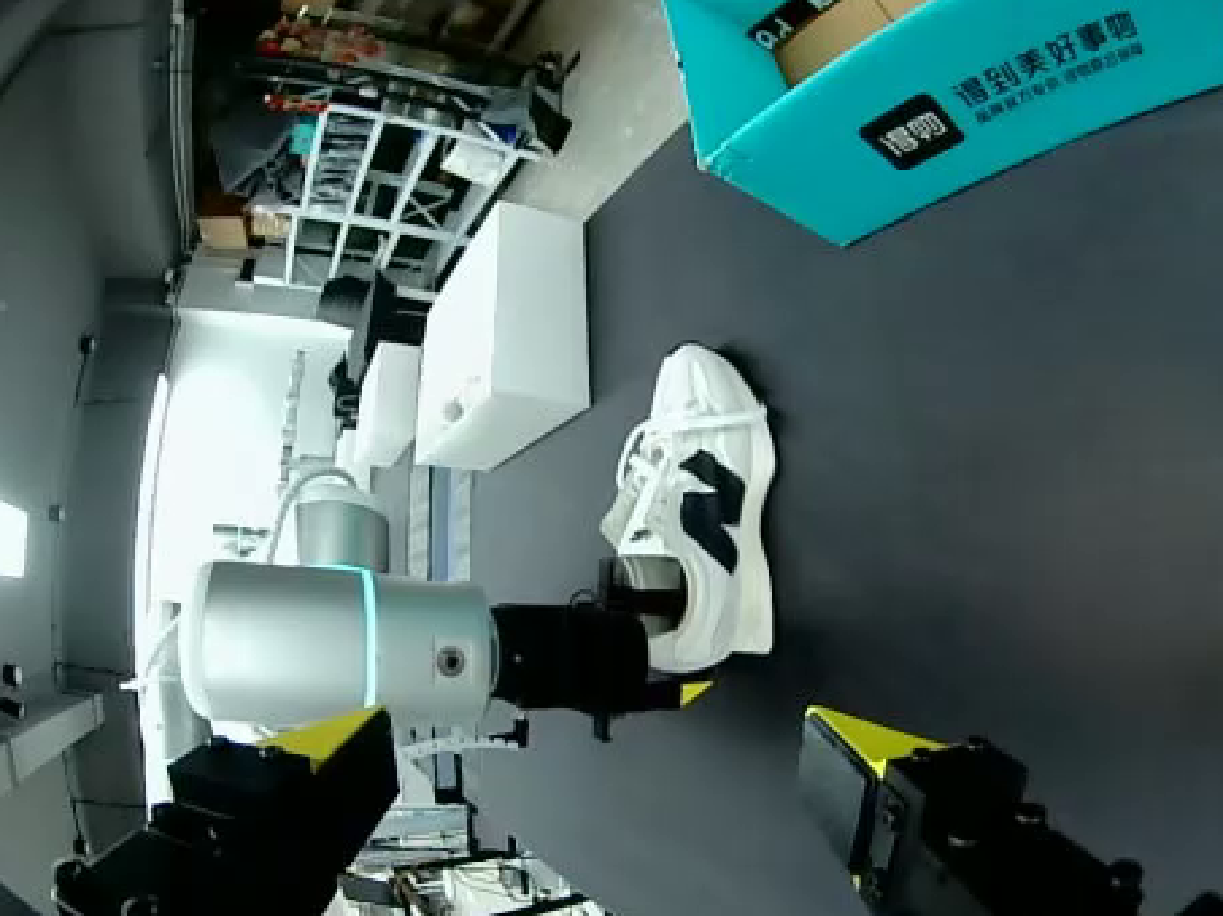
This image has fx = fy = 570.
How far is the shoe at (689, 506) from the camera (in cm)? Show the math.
Real size ≈ 27.6 cm
Edges: (684, 672), (694, 347)
Size in the image = √((694 − 684)² + (672 − 347)²) = 325 px
Distance from the camera = focal length × real size / size in the image = 570 × 27.6 / 325 = 48.4 cm
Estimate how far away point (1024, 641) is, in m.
0.266
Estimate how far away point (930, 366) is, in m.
0.337
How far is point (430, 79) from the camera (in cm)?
255.4
